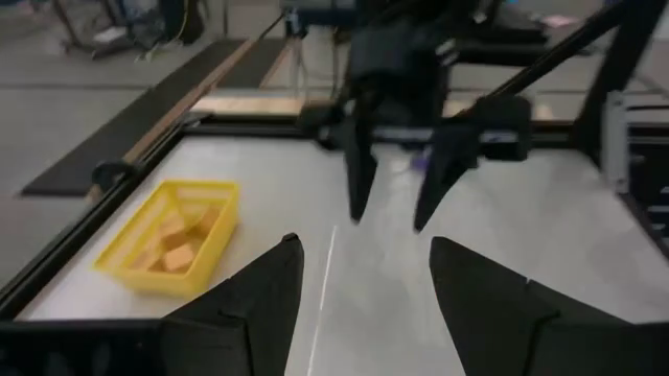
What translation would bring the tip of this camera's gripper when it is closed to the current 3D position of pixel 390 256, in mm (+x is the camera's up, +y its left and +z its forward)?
(-62, -55, 311)

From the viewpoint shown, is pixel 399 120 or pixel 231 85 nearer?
pixel 399 120

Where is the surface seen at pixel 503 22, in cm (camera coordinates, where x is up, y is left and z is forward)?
(43.1, -42.3, 85.5)

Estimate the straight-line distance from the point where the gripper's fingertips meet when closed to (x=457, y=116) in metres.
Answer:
0.172

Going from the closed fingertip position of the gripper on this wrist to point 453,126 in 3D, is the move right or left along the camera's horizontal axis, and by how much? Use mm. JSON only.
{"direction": "right", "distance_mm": 73}

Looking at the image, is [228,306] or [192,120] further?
[192,120]

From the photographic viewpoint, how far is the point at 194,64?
3.454m

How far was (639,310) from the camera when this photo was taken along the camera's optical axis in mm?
350

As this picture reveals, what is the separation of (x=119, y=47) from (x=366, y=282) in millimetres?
4593

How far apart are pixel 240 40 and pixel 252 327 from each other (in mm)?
4479

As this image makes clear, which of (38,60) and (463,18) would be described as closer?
(463,18)

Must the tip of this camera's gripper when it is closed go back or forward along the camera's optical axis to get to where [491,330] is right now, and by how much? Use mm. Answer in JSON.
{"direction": "back", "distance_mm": 38}

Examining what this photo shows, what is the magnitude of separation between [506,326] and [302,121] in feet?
0.838

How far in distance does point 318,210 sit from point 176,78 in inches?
128.88

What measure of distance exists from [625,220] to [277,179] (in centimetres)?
49.8

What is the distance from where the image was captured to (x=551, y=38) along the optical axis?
822 millimetres

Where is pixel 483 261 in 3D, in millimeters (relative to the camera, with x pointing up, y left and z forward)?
(-18, -37, 85)

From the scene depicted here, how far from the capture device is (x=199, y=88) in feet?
9.707

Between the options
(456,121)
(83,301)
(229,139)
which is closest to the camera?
(456,121)

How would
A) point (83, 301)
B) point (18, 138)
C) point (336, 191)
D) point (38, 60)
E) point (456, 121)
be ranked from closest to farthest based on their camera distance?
point (456, 121), point (83, 301), point (336, 191), point (18, 138), point (38, 60)

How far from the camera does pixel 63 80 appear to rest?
3.290 m

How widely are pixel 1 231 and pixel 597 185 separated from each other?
2.420 metres

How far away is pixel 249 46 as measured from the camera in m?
3.749

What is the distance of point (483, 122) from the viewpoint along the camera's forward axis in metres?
0.231

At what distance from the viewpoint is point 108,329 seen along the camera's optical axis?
0.113 ft

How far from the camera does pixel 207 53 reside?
3663 millimetres

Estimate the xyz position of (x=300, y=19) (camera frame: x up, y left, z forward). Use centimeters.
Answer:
(51.1, 11.0, 100.1)
